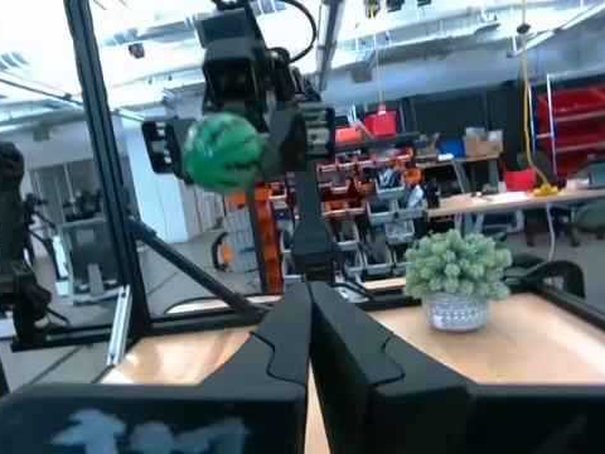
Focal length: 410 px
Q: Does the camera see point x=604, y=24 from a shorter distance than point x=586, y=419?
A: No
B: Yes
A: A
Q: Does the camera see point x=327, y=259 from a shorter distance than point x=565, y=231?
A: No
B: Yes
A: B
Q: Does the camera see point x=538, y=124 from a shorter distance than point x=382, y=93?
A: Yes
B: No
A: A
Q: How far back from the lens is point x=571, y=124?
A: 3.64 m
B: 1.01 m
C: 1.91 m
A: A
